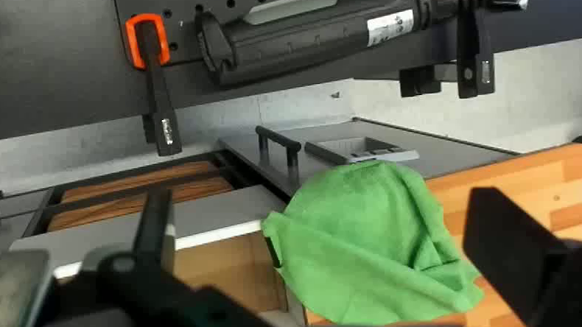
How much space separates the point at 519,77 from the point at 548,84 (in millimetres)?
82

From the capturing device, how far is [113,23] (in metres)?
0.407

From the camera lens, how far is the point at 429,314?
2.131 ft

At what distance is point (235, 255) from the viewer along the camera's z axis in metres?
0.710

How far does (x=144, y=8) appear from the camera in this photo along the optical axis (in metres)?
0.405

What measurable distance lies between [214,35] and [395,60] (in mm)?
176

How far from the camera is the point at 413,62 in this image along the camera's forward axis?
0.492 metres

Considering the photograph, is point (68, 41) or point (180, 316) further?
point (68, 41)

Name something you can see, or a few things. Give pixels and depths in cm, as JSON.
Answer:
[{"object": "black table", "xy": [3, 31], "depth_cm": 38.4}]

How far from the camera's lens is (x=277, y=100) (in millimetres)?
1173

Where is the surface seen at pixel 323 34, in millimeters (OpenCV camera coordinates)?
(24, -97, 410)

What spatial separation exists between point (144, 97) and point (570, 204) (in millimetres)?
549

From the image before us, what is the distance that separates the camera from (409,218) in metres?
0.639

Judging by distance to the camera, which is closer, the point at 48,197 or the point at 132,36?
the point at 132,36

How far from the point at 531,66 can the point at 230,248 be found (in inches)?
38.03

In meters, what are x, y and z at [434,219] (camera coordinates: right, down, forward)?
(0.159, 0.062, 0.632)

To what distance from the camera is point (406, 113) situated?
1274 millimetres

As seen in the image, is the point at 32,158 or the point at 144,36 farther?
the point at 32,158
